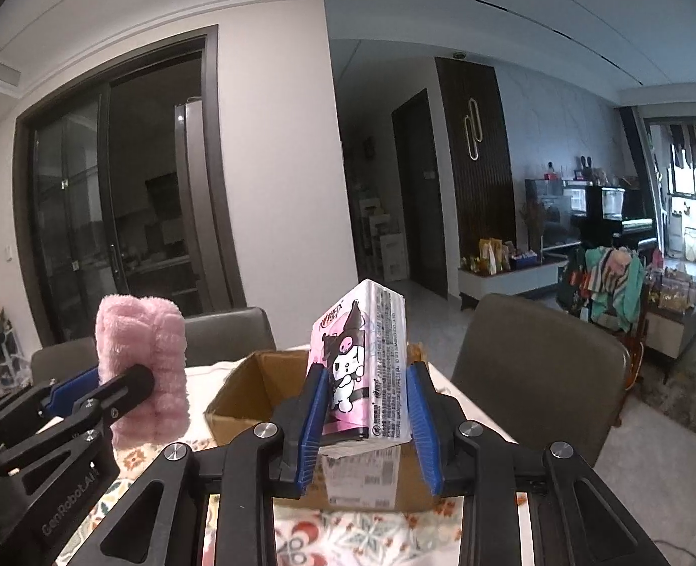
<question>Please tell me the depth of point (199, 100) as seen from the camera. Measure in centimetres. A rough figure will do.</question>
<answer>138 centimetres</answer>
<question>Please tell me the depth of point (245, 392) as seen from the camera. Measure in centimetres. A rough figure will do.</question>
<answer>37 centimetres</answer>
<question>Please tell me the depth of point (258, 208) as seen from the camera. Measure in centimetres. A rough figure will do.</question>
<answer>142 centimetres</answer>
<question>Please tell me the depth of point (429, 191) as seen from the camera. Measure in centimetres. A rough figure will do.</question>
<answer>294 centimetres</answer>
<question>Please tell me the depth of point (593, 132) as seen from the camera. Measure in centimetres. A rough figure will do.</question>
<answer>257 centimetres</answer>
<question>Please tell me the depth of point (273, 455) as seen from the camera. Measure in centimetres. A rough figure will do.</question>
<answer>7 centimetres</answer>
